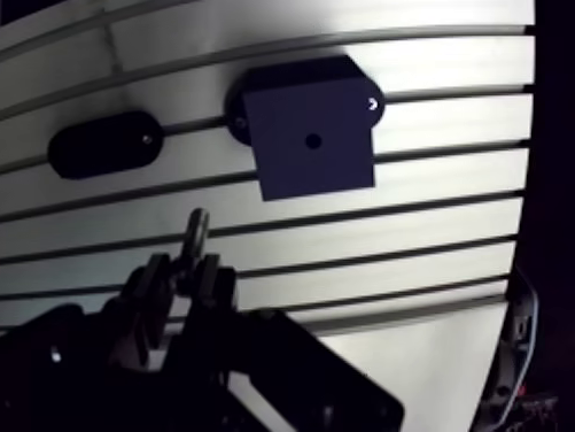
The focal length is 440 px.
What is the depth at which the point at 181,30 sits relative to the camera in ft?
0.962

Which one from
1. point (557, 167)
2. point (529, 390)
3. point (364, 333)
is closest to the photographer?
point (364, 333)

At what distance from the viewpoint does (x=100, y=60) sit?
11.81 inches

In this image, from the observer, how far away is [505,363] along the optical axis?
47.4 centimetres

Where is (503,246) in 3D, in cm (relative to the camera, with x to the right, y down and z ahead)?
(21.4, 2.9, 39.8)

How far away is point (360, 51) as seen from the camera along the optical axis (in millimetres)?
305

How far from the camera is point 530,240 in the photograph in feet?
5.180

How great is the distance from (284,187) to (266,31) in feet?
0.379

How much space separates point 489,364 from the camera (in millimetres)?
476

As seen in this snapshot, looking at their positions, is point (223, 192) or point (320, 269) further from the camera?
point (320, 269)

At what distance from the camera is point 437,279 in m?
0.418

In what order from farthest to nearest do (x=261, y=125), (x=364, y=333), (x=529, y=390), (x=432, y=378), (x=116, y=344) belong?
(x=529, y=390) > (x=432, y=378) > (x=364, y=333) > (x=261, y=125) > (x=116, y=344)

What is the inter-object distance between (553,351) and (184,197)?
2337mm

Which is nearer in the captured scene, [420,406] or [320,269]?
[320,269]

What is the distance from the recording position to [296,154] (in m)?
0.271

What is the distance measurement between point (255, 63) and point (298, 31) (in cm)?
4.0

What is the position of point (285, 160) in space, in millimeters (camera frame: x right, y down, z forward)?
(-1, -35, 273)

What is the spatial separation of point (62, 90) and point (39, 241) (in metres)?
0.158

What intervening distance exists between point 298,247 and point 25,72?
28.3cm

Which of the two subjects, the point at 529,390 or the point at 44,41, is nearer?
the point at 44,41

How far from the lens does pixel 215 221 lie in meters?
0.378

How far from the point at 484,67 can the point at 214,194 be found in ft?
0.807

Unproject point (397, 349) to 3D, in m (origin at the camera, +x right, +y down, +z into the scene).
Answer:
(0.121, 0.145, 0.454)
